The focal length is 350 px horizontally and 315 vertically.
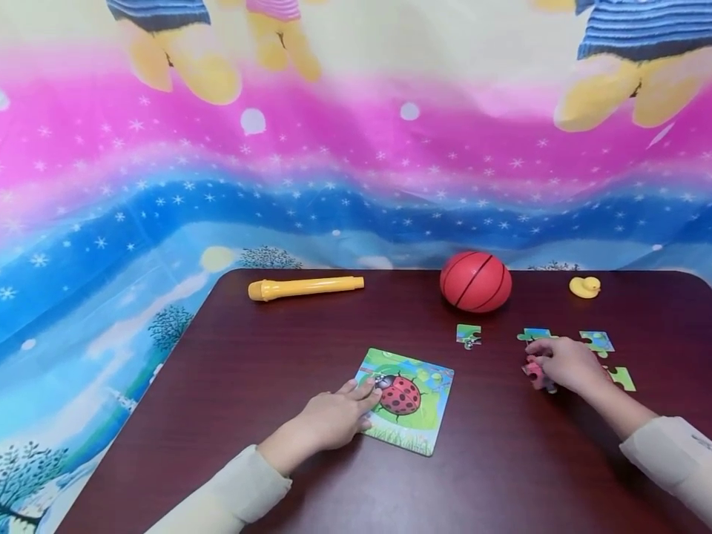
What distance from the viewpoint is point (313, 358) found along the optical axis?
23.96 inches

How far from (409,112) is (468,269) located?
29.6cm

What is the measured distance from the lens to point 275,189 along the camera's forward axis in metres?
0.612

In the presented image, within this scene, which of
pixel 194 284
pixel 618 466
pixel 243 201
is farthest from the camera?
pixel 194 284

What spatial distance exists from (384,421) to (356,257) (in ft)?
1.214

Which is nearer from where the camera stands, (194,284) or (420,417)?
(420,417)

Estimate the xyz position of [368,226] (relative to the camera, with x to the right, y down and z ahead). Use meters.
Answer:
(0.026, -0.091, 0.696)

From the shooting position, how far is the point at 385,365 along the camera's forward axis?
580 millimetres

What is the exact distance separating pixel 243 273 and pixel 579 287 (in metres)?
0.713

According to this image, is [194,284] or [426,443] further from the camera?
[194,284]

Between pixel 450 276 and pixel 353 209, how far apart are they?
0.760 ft

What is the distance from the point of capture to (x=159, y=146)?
59.0 centimetres

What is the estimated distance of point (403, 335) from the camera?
628mm

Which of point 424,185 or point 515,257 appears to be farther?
point 515,257

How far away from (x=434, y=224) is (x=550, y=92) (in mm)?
281

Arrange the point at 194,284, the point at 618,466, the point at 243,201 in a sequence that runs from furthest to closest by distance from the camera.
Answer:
the point at 194,284, the point at 243,201, the point at 618,466

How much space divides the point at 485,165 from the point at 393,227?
200 millimetres

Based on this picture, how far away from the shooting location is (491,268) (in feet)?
1.909

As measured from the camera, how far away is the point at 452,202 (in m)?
0.592

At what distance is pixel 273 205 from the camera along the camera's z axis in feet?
2.085

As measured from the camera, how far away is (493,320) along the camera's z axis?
0.635 m

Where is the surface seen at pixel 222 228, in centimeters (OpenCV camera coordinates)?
(-27.5, -8.9, 73.5)

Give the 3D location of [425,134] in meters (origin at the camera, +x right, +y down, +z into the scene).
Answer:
(0.102, -0.217, 0.508)
